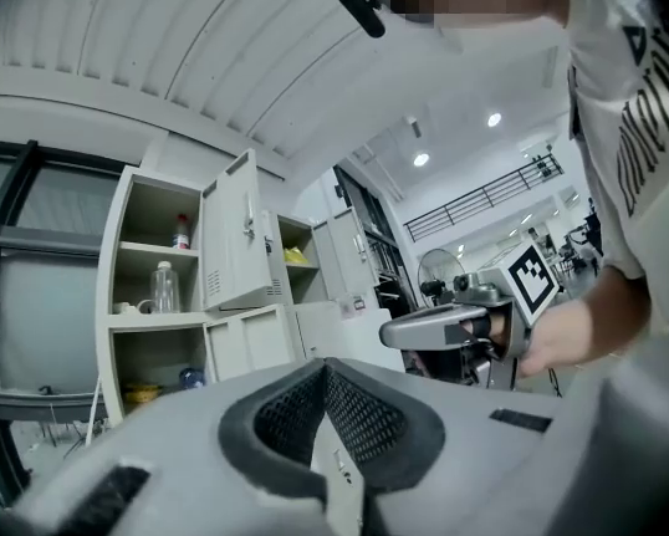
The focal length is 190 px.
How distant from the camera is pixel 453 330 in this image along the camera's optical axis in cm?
15.7

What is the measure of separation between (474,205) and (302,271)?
259.82 inches

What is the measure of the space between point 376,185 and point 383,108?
447.2 cm

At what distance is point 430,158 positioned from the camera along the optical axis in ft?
17.23

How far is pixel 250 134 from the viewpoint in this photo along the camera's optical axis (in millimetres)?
1323

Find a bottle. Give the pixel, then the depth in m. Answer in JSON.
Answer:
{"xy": [164, 285], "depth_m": 0.415}

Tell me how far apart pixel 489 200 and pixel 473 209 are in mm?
632

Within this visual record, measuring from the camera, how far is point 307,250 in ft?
3.55

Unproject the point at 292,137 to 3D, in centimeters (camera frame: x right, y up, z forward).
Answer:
(-36.5, 119.7, 148.8)

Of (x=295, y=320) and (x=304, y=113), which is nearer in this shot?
(x=295, y=320)

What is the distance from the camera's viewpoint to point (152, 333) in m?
0.55

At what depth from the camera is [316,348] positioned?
2.344 feet

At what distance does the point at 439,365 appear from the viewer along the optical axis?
0.689ft

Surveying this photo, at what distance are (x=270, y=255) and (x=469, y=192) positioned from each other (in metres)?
6.93

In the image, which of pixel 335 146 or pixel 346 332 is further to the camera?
pixel 335 146

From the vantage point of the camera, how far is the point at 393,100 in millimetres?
1164

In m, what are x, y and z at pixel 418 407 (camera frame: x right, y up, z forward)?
(0.030, -0.048, 0.055)

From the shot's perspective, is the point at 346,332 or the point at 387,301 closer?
the point at 346,332
